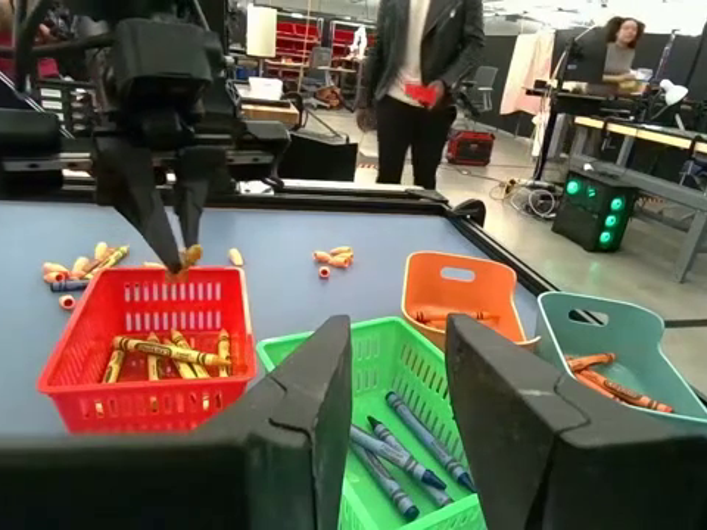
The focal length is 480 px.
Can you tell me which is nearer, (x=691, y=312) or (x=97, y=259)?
(x=97, y=259)

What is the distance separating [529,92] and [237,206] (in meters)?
4.33

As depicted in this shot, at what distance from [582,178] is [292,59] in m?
2.89

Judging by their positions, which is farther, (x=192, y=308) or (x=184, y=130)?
(x=192, y=308)

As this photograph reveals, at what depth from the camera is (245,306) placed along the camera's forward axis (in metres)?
0.33

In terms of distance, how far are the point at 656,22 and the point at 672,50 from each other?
30.6 centimetres

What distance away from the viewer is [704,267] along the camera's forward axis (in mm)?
3634

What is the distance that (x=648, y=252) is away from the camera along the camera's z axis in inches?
149.99

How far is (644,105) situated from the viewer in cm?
348.0

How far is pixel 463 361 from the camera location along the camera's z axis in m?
0.09

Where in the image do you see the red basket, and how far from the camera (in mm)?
(148, 354), 350 mm

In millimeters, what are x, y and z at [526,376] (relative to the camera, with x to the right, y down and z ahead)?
(27, 17, 74)

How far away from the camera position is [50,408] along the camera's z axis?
307 mm

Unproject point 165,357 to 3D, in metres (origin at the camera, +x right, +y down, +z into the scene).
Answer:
(-0.138, 0.068, 0.349)

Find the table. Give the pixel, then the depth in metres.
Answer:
(339,331), 0.094 metres

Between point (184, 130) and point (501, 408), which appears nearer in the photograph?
point (501, 408)

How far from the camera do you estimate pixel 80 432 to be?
25.8cm

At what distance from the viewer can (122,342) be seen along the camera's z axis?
357 mm

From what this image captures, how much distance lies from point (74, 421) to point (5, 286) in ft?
0.88
